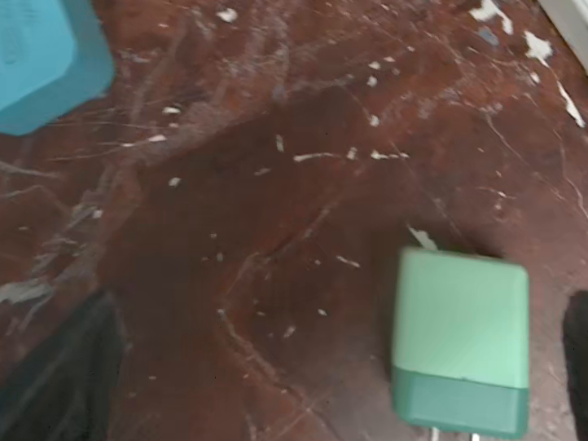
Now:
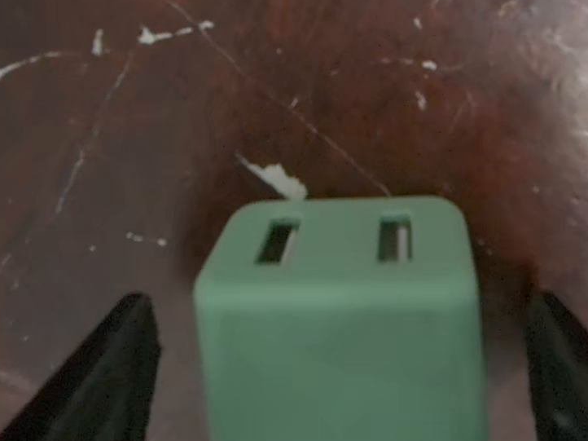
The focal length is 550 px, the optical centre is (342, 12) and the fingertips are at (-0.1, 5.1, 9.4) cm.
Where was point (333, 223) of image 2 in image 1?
[465, 269]
